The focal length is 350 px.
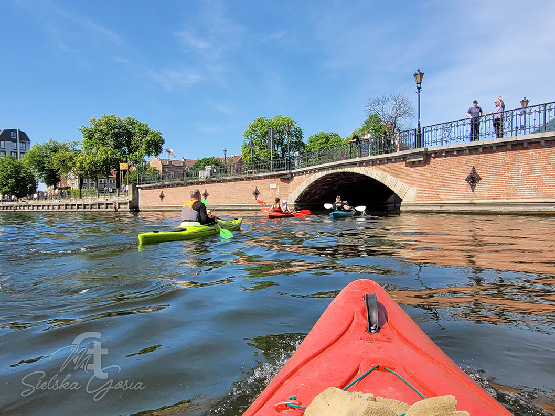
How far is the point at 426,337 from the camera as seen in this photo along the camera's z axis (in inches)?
72.8

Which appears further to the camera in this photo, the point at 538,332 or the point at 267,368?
the point at 538,332

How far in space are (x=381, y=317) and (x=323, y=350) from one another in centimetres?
42

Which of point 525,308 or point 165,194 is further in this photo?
point 165,194

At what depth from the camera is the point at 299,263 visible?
17.6ft

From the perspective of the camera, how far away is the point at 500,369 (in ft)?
6.74

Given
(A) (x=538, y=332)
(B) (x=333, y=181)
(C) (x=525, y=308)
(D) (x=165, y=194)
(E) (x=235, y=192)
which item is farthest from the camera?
(D) (x=165, y=194)

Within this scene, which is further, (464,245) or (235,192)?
(235,192)

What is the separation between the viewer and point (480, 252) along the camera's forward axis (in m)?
5.64

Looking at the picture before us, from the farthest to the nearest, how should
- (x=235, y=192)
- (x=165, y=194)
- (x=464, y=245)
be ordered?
(x=165, y=194) > (x=235, y=192) > (x=464, y=245)

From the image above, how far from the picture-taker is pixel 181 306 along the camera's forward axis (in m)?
3.34

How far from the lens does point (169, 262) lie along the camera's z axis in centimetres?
572

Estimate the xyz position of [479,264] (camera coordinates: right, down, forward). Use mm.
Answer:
(2793, 781, 4789)

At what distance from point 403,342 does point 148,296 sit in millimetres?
2891

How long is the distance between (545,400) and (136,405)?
6.73 ft

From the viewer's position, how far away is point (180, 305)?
11.1ft

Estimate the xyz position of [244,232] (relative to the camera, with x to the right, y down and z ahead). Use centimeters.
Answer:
(-97, 72, 1025)

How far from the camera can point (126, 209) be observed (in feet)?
108

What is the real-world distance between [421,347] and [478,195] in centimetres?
1347

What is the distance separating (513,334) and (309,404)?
7.02 ft

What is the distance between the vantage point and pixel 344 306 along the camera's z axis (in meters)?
2.06

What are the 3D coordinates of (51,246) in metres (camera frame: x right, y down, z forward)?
(-5.04, 0.86, 7.72)

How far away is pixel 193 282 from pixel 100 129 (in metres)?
43.8
